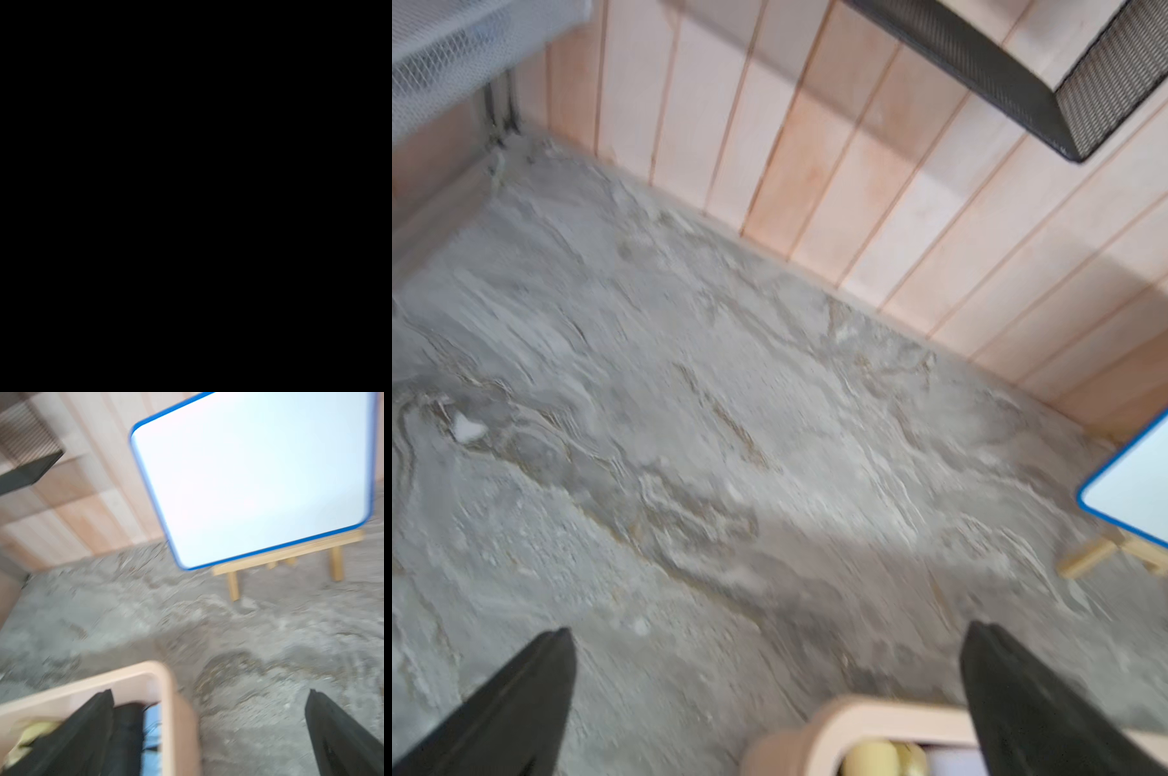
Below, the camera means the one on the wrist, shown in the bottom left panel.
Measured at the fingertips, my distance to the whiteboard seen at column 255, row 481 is 11 inches.
